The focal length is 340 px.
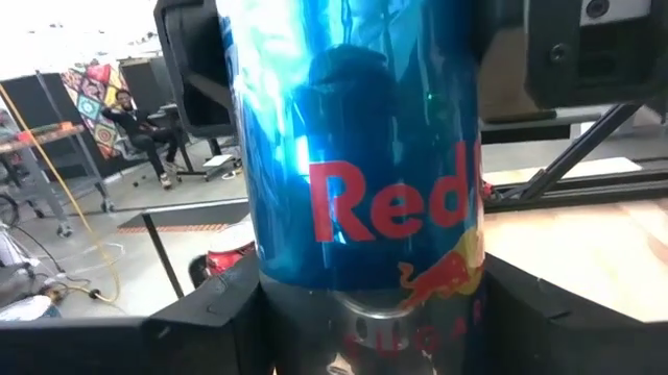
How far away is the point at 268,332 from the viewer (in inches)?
3.00

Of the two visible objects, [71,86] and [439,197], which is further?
[71,86]

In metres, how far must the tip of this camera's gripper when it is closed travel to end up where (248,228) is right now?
0.242

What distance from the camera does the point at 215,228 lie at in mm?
2774

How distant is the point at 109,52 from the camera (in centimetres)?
483.8

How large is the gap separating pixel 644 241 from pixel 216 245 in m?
0.533

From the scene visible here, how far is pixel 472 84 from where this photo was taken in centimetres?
7.0

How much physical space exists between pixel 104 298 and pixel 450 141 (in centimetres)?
268.2

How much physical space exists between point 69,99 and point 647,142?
6.221 m

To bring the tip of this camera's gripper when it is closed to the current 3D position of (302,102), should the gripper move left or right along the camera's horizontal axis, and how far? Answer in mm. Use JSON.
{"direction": "left", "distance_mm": 17}

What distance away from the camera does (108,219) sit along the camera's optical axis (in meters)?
3.533

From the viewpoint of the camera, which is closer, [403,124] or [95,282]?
[403,124]

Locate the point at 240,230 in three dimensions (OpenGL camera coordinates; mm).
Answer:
(-94, -39, -330)

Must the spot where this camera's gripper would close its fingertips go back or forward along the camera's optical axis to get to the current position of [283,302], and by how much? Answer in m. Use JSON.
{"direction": "back", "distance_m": 0.036}

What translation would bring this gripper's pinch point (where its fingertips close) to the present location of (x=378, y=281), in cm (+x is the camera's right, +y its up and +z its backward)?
(-0.2, 0.1, 4.3)

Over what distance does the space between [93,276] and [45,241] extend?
1.312 metres

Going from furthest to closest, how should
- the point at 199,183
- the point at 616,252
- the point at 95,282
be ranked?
the point at 199,183
the point at 95,282
the point at 616,252

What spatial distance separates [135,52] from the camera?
16.492 ft

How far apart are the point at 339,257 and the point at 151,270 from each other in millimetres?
2714

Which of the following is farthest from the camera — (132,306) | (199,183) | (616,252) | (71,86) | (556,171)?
(71,86)

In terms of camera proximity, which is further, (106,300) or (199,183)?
(199,183)

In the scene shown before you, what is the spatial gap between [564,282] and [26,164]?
13.843 feet

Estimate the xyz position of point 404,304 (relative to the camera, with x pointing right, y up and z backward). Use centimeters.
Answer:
(1.3, -2.3, -6.7)

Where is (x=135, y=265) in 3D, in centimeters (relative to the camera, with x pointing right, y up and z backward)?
(-150.0, -55.6, -249.2)

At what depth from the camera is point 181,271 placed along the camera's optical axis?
2267 mm

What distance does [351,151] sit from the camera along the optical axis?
6.4cm

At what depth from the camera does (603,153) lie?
102.59 inches
